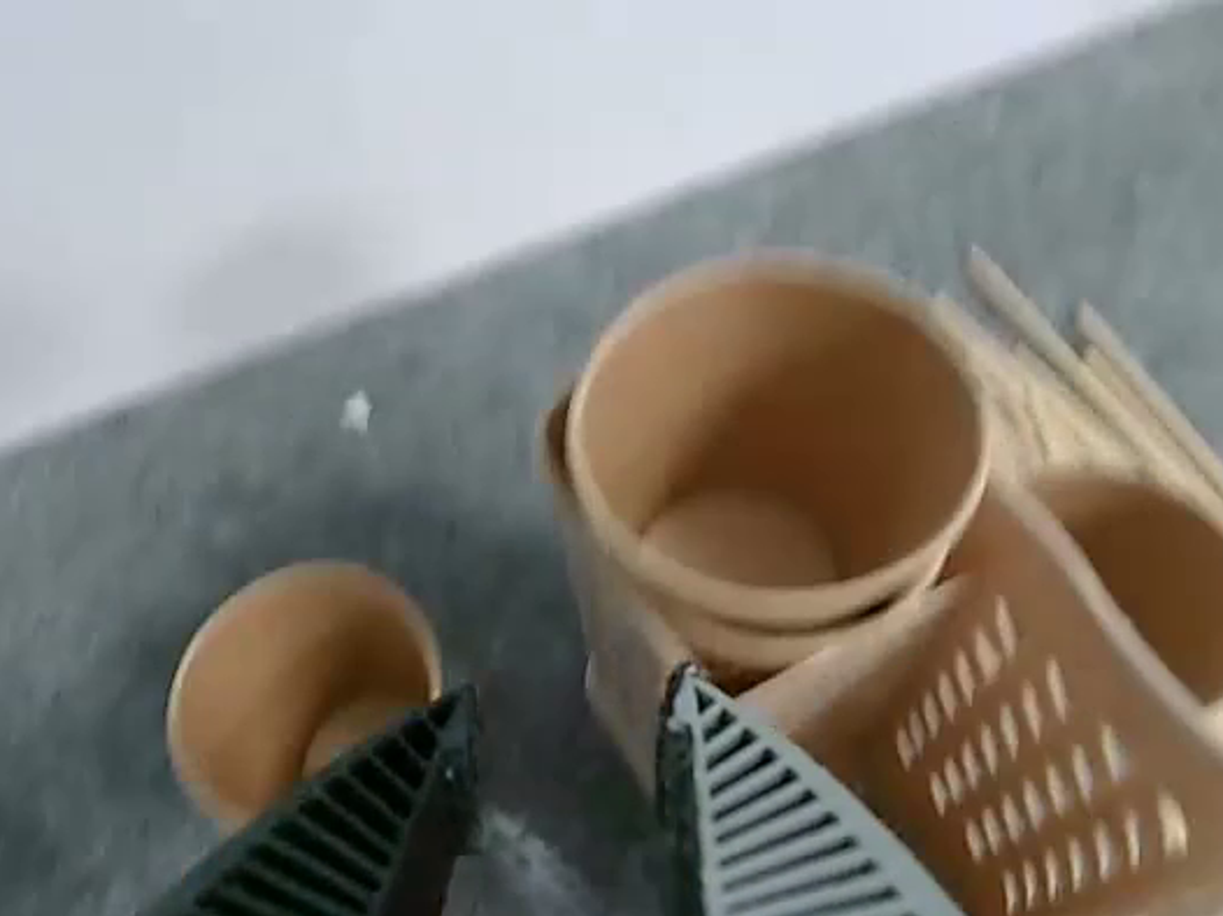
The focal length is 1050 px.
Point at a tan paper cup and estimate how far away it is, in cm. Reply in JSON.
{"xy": [317, 652], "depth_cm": 32.0}
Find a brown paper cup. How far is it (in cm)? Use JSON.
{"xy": [1175, 570], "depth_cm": 26.9}
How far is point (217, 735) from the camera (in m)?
0.30
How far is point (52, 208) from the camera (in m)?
0.34
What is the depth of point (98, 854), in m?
0.35
